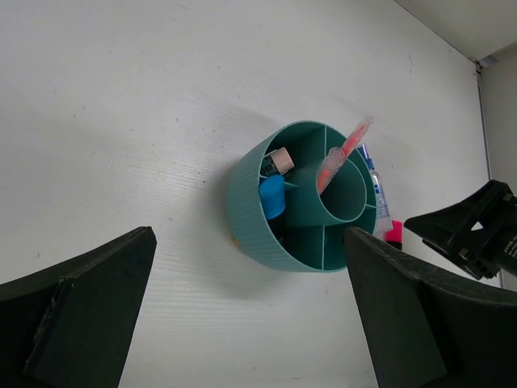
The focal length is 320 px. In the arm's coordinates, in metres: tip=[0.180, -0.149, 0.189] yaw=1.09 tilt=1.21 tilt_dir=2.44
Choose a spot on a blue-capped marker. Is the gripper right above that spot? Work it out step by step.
Blue-capped marker: at (273, 196)
Where the gripper would land: (158, 259)
Offset right in the image: about 0.069 m
Offset up in the image: about 0.047 m
Image right, in the arm's axes = (cos(yaw), sin(yaw)) = (cos(1.09), sin(1.09)) = (0.462, 0.887)
Image up, in the arm's axes = (-sin(yaw), cos(yaw)) = (-0.887, 0.462)
Move = offset right * image right + offset up * image up = 0.069 * (0.462, 0.887) + 0.047 * (-0.887, 0.462) = (-0.010, 0.083) m
New position = tip + move = (0.180, -0.149) + (-0.010, 0.083) = (0.170, -0.066) m
Length of the move = sqrt((-0.010)^2 + 0.083^2) = 0.084 m
Lined up (within 0.02 m)? 0.084 >= 0.02, so no
